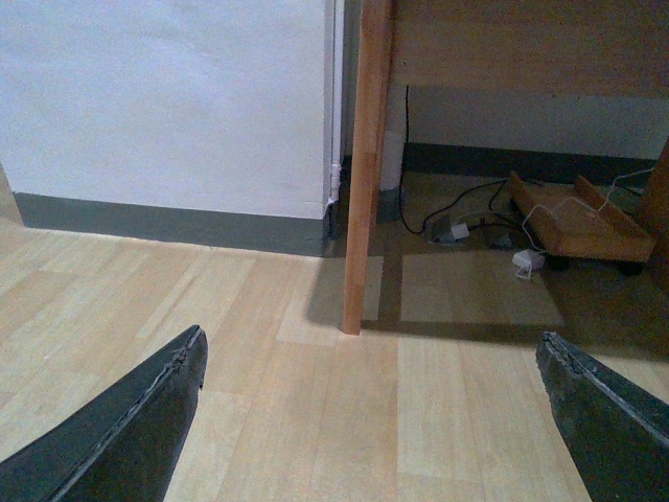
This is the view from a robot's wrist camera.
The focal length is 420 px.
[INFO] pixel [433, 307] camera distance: 0.928 metres
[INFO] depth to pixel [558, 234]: 0.993 metres
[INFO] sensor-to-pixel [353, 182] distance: 0.659 metres
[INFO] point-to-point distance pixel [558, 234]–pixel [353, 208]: 0.599 metres
